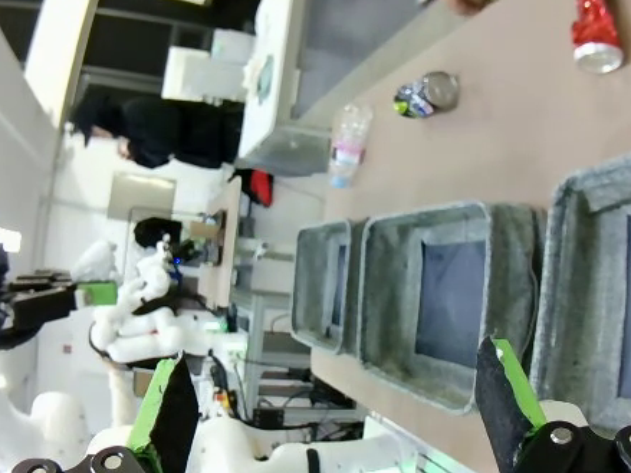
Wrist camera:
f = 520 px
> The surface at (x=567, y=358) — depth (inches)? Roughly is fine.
Approximately 16 inches
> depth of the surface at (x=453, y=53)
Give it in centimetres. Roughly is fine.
Approximately 72 centimetres
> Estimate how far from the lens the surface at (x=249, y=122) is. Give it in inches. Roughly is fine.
Approximately 87 inches
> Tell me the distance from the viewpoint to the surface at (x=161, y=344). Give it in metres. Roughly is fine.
Approximately 2.38 metres
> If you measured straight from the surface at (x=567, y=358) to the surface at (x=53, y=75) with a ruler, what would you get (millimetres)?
Approximately 6134 millimetres
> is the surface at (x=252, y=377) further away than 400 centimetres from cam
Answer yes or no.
No
